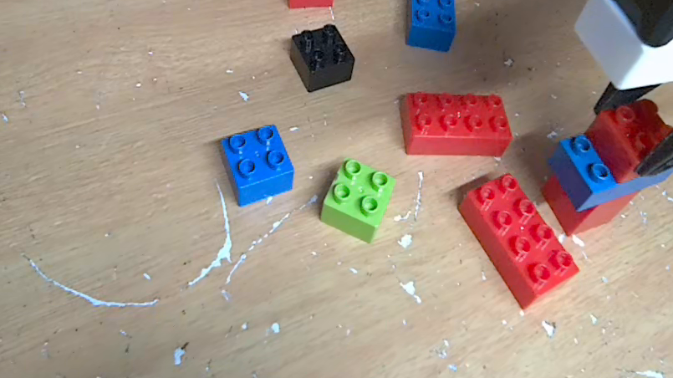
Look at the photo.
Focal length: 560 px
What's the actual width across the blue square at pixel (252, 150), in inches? Somewhere near 1.3 in.
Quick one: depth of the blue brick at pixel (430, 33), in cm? That's 38.9 cm.
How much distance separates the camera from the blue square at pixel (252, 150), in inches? 12.1 in, roughly.
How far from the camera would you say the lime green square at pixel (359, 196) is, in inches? Close to 12.0 in.
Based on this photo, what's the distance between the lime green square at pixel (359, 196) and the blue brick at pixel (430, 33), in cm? Around 13.7 cm.
